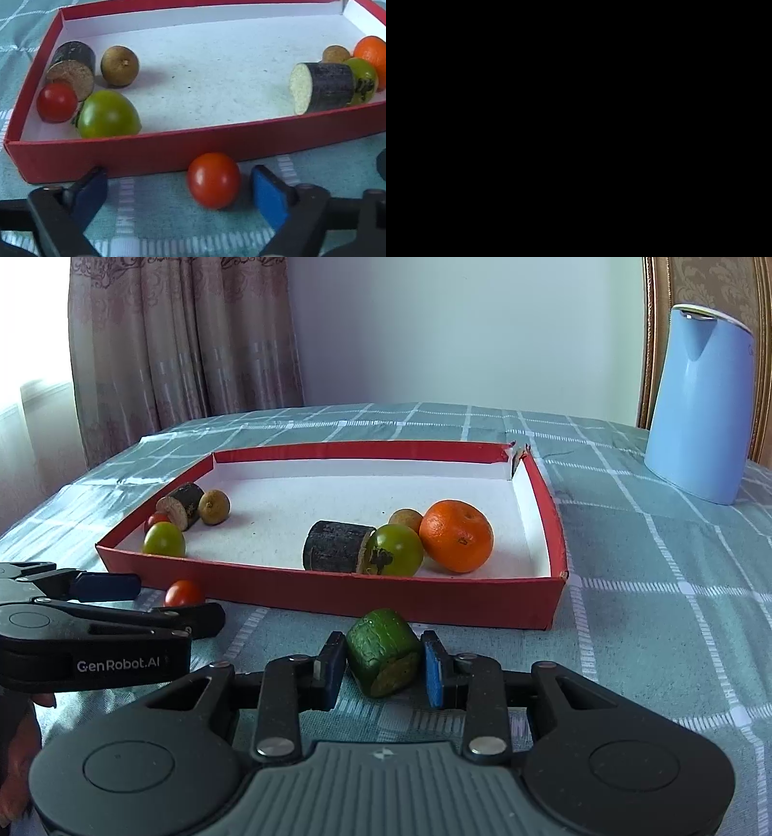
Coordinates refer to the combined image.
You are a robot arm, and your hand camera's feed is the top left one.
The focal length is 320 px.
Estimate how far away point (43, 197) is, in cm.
9.1
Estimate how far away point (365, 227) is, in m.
0.068
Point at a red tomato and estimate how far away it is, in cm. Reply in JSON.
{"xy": [214, 180], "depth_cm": 14.2}
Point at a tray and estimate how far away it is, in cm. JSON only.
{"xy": [146, 150], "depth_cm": 15.6}
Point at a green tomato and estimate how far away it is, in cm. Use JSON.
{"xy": [364, 79], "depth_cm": 18.6}
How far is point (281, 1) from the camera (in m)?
0.319
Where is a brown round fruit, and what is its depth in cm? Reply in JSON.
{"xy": [120, 66], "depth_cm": 22.1}
